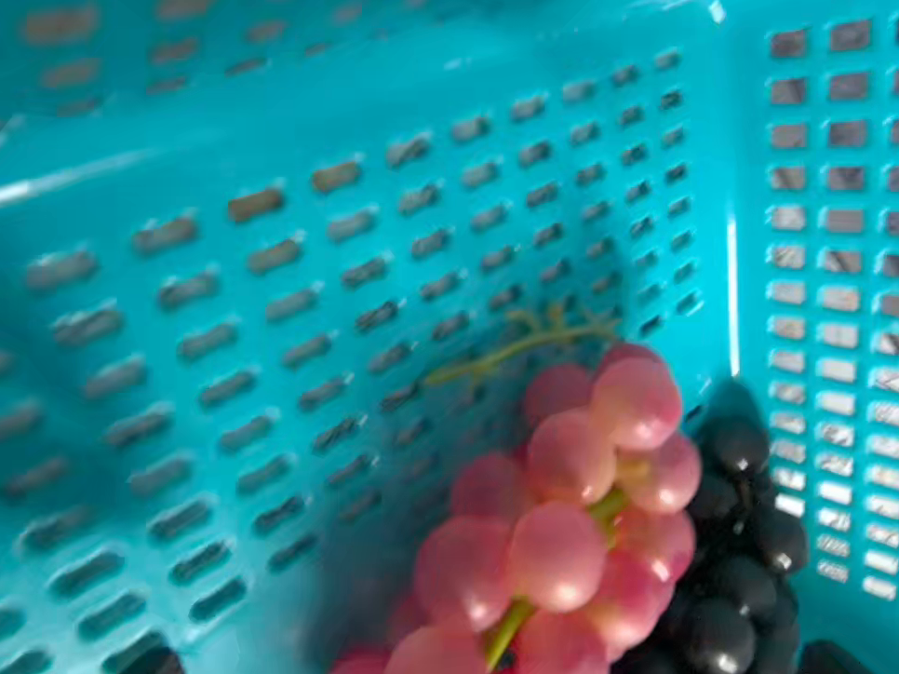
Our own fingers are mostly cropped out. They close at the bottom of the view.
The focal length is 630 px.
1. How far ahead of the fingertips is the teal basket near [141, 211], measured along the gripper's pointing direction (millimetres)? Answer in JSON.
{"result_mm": 42}
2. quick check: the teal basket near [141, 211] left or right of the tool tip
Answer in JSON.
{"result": "left"}
